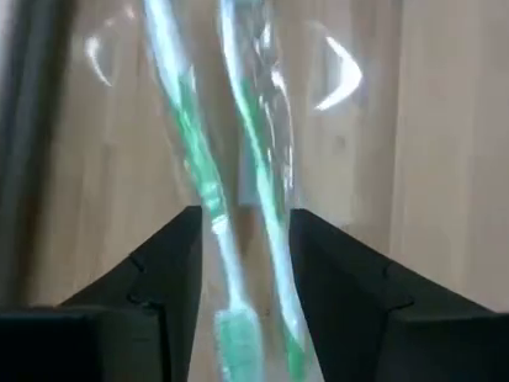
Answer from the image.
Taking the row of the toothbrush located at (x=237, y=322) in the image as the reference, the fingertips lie above it.
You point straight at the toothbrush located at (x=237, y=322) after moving 0.000 metres left and 0.067 metres down.
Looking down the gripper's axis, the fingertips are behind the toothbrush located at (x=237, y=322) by 0.041 metres.
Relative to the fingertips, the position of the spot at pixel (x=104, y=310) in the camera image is lower.
